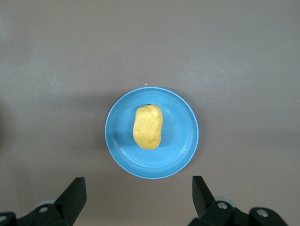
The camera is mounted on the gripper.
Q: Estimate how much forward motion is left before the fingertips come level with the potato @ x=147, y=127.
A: Roughly 18.6 centimeters ahead of the tips.
